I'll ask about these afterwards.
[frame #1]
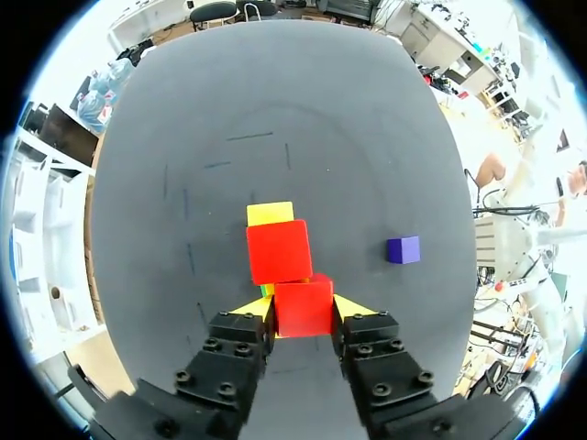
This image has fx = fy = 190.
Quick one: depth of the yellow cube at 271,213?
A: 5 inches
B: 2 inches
A

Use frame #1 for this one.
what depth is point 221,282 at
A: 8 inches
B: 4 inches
A

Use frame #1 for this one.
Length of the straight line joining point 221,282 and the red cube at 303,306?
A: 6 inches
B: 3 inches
A

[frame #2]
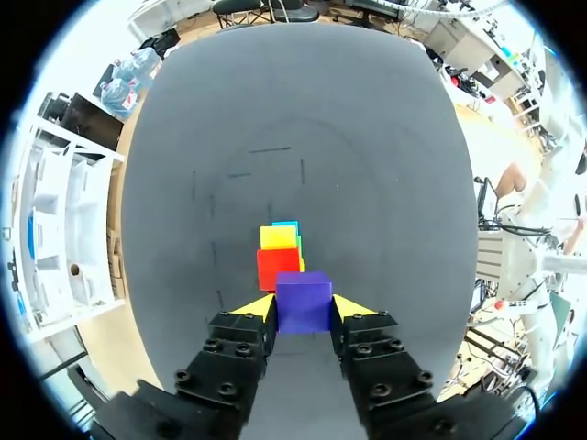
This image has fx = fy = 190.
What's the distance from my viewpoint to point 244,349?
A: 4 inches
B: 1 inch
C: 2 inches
C

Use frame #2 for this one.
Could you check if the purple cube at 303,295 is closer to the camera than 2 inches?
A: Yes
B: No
B

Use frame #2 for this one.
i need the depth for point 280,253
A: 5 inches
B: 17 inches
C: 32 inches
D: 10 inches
A

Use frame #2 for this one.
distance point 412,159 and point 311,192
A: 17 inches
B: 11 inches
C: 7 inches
C

